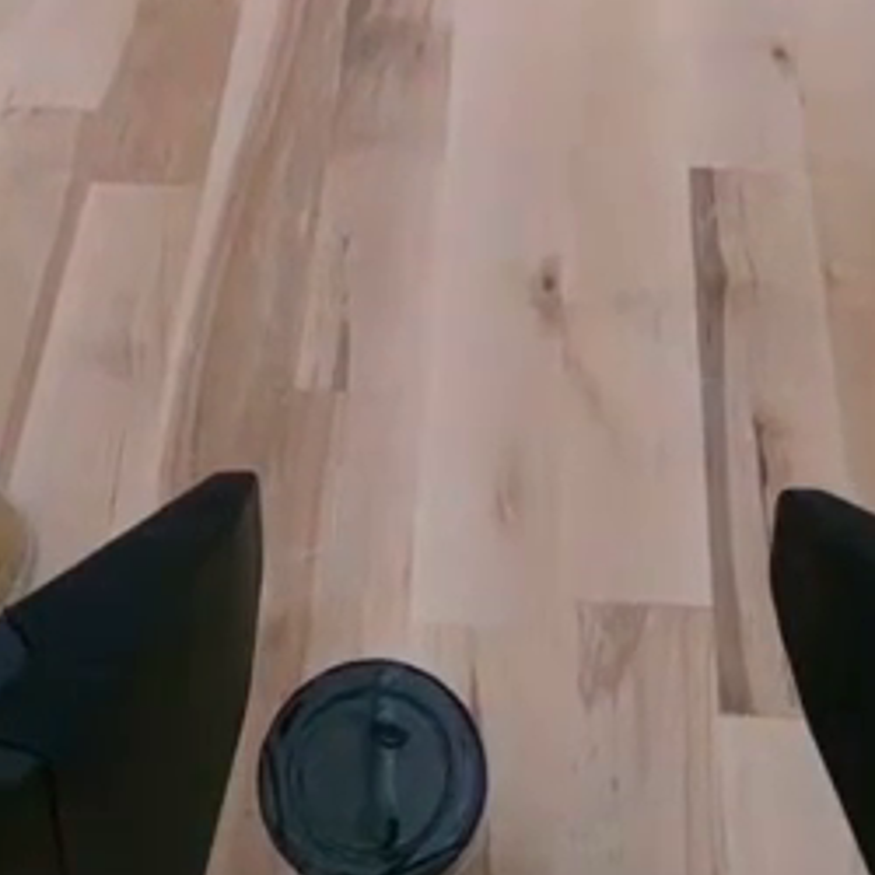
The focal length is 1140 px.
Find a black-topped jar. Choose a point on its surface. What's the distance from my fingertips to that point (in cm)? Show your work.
Where the fingertips would meet: pixel (529, 529), depth ~ 10.9 cm
Black-topped jar: pixel (369, 761), depth ~ 21.8 cm
Forward = object depth - fingertip depth = 21.8 - 10.9 = 10.9 cm
Right of the fingertips ~ -2.0 cm
Down from the fingertips ~ 6.3 cm
Total distance = sqrt(forward**2 + right**2 + down**2) = sqrt(10.9**2 + (-2.0)**2 + 6.3**2) = 12.7 cm
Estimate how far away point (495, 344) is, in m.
0.38
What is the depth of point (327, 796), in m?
0.21
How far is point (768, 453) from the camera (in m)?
0.36
